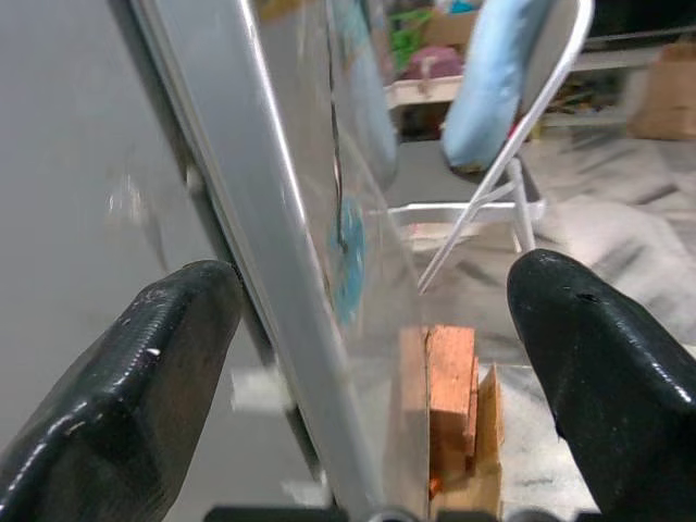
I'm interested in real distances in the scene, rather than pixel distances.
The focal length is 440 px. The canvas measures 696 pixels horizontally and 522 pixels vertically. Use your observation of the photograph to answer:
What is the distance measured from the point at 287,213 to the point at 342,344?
0.095 meters

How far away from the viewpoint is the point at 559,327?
0.080m

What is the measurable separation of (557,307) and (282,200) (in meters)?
0.142

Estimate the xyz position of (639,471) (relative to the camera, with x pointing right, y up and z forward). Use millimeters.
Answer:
(42, -30, 63)

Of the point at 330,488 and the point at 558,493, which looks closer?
the point at 330,488

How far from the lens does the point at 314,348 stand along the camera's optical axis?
252 mm

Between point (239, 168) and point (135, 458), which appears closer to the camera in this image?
point (135, 458)

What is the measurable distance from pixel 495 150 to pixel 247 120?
85.0 cm

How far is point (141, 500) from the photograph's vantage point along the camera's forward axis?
6.5cm

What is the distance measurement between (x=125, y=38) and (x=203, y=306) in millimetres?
130

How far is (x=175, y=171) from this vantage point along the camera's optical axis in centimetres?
19.2

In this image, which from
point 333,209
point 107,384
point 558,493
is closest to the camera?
point 107,384

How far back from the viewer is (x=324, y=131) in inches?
10.23

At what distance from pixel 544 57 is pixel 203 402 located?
35.49 inches

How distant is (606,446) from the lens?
0.227ft

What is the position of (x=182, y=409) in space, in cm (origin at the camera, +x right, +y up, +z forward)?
(-2.7, -2.4, 7.2)

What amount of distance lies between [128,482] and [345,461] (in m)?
0.279

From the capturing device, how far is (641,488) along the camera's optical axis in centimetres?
6.4

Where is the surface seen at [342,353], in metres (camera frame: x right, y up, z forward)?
(-0.005, -0.056, 0.263)

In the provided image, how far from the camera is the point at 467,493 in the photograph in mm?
836

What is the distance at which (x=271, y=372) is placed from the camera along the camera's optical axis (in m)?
0.272

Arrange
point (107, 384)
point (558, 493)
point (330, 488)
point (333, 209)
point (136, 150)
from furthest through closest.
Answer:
point (558, 493) → point (330, 488) → point (333, 209) → point (136, 150) → point (107, 384)

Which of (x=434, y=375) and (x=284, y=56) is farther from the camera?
(x=434, y=375)
